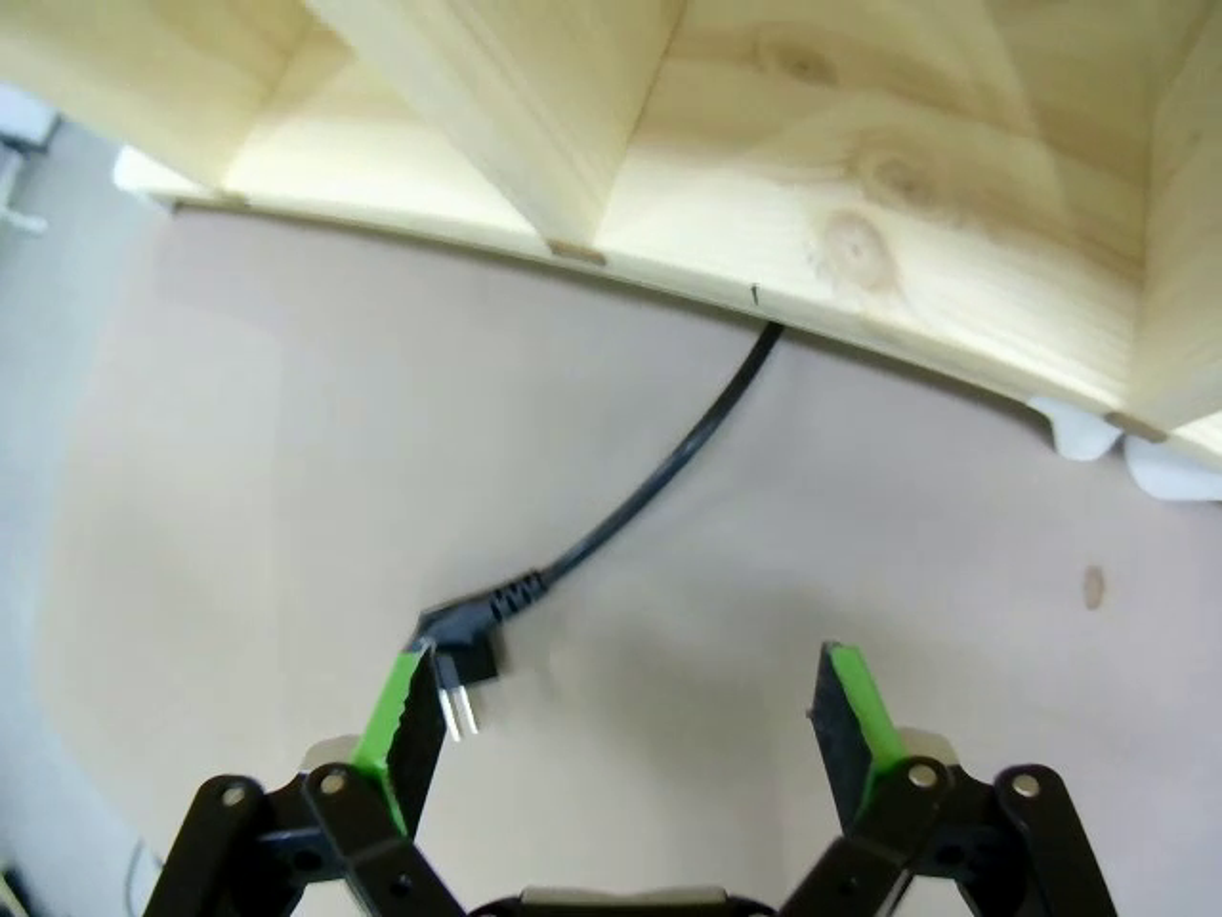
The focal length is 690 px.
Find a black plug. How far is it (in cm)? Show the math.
Location: (455, 629)
Endpoints: (420, 617), (495, 654)
Size in the image = √((495 − 420)² + (654 − 617)²) = 84 px
True size ≈ 3.3 cm
Distance from the camera = focal length × true size ÷ size in the image = 690 × 3.3 ÷ 84 = 27.1 cm
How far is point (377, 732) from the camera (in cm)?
10.9
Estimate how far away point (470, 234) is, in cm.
24.1
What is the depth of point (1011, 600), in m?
0.22
